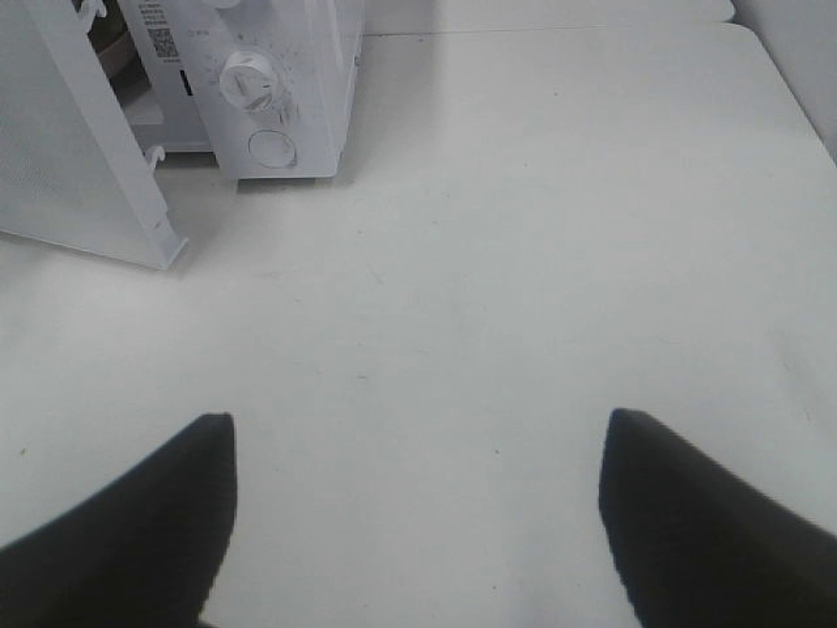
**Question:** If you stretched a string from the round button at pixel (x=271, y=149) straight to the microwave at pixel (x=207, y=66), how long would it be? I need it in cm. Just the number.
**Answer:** 7.6

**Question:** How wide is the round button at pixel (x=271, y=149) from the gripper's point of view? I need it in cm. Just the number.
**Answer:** 3.4

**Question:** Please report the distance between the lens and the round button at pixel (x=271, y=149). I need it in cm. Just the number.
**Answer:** 49.9

